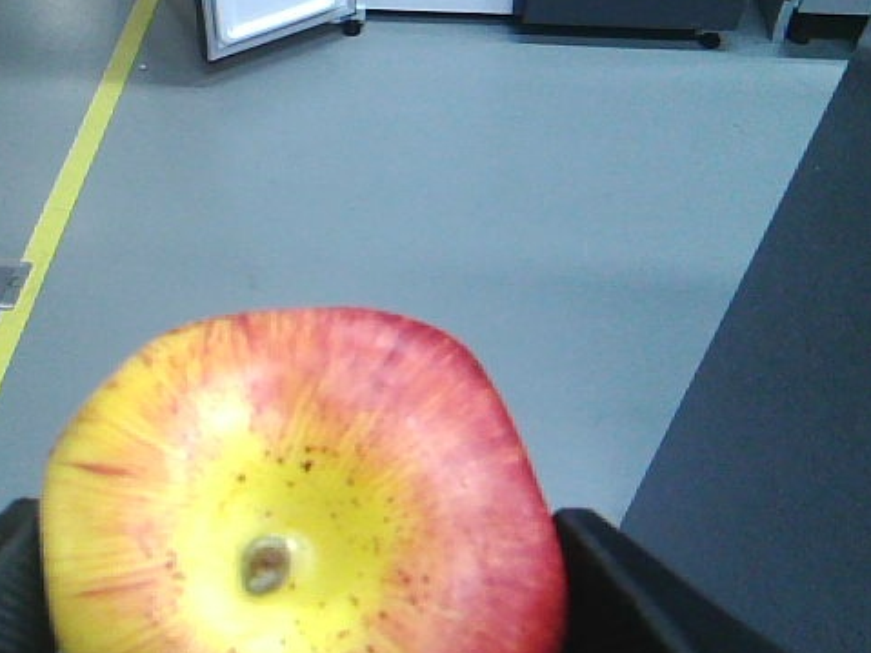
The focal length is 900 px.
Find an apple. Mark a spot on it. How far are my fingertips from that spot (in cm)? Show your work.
Where the fingertips would meet: at (308, 570), depth ≈ 12.0 cm
Apple: at (304, 573), depth ≈ 10.4 cm
Forward = object depth − fingertip depth = 10.4 − 12.0 = -1.6 cm
Right of the fingertips ≈ 0.0 cm
Down from the fingertips ≈ -0.4 cm
Distance = √(forward² + right² + down²) = √((-1.6)² + 0.0² + (-0.4)²) = 1.6 cm
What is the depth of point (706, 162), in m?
1.78
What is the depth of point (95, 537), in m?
0.10
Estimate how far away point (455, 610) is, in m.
0.10
